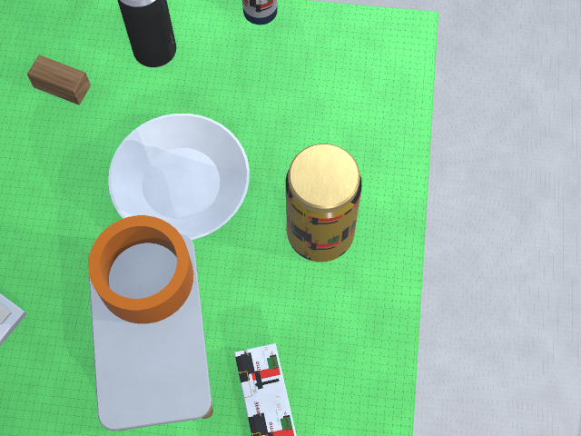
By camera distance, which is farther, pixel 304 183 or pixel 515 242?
pixel 515 242

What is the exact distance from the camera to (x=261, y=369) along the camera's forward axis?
3.181ft

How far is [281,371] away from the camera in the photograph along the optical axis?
96.9cm

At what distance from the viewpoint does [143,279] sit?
976 mm

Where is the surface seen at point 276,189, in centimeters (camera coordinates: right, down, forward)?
(-1.6, -3.3, 108.8)

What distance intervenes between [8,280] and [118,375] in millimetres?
199

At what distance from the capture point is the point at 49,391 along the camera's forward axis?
3.283 ft

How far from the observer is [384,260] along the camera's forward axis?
1.054 meters

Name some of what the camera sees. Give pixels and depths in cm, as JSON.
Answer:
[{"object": "jar", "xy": [322, 202], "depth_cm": 91.5}, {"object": "plate", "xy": [180, 173], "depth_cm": 109.1}]

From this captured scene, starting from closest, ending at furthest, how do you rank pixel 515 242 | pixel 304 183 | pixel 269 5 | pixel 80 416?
1. pixel 304 183
2. pixel 80 416
3. pixel 269 5
4. pixel 515 242

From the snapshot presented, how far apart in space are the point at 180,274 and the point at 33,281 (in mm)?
214

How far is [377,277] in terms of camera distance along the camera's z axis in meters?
1.046

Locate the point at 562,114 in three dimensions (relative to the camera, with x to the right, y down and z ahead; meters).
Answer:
(0.586, -0.222, 2.045)

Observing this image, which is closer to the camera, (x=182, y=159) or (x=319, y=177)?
(x=319, y=177)

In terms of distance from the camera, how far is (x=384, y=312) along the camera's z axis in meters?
1.031

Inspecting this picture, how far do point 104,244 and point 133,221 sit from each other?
0.122 ft

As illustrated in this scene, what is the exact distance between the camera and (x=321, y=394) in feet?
3.273

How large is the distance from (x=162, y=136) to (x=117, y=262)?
0.186m
